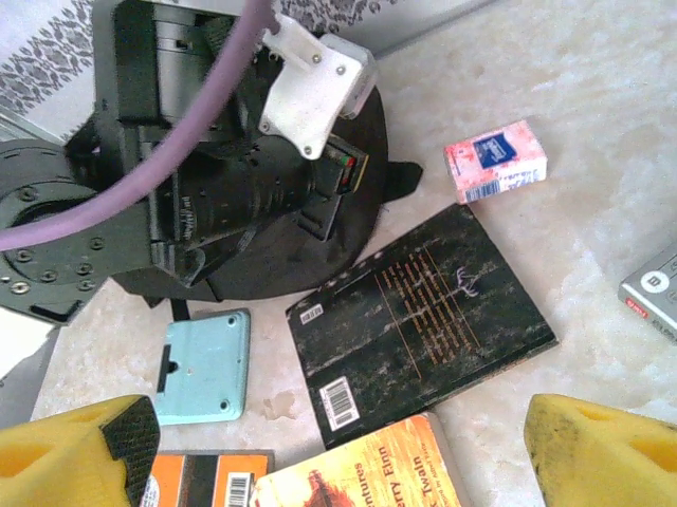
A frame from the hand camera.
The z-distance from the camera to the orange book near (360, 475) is 32 cm.
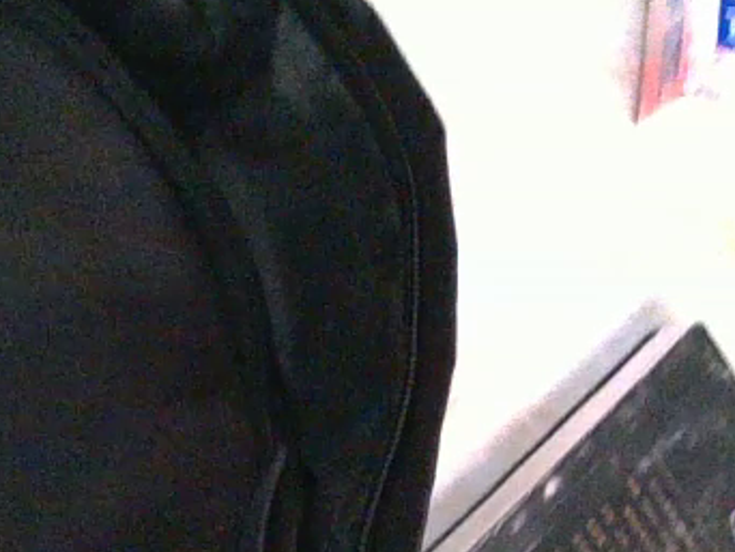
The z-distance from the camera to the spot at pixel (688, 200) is 36 cm.
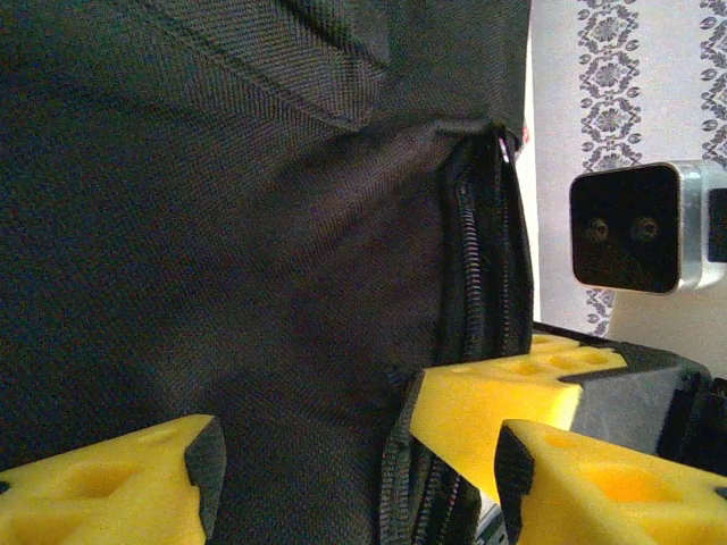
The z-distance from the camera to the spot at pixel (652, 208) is 14 cm.
